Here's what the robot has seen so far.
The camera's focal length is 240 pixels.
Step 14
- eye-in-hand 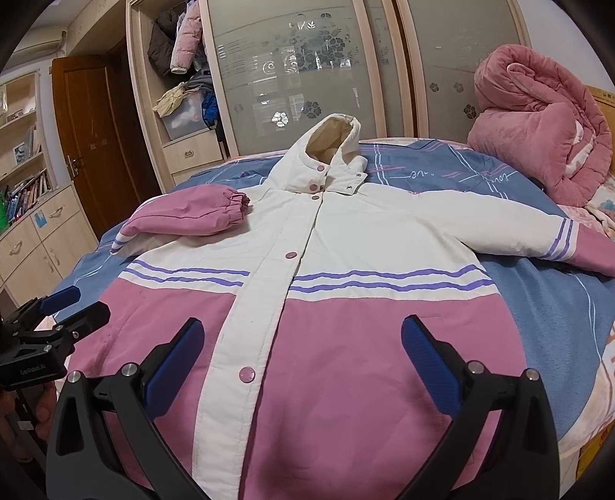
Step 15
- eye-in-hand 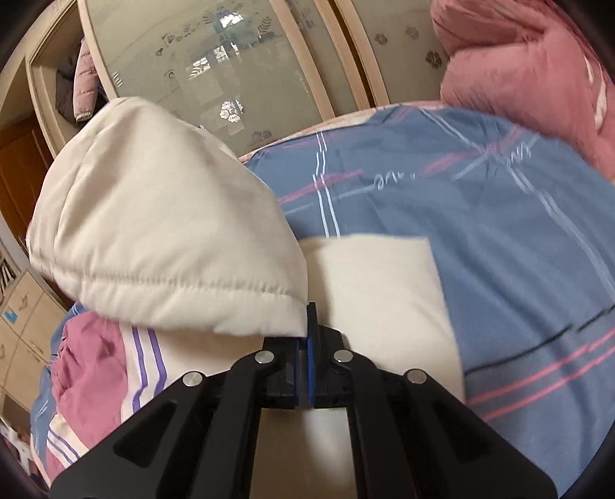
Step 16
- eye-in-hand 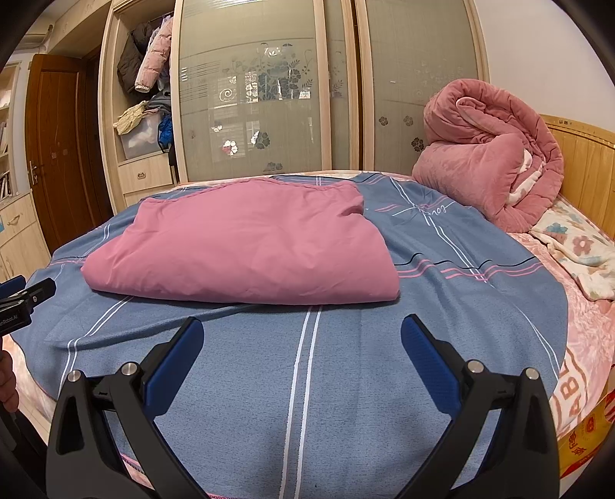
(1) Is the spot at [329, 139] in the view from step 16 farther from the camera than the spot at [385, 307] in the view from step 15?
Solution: Yes.
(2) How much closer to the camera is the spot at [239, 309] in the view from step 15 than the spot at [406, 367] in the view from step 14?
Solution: 6.4 cm.
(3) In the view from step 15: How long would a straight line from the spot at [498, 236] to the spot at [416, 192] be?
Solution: Roughly 12.3 cm.
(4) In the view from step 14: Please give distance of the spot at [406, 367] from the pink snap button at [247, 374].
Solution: Roughly 13.0 cm.
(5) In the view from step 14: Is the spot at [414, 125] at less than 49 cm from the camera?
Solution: No.
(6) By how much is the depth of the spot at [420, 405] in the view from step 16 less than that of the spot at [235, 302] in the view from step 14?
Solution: 8.7 cm.
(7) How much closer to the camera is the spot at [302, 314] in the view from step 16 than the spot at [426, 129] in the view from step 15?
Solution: 15.4 cm.
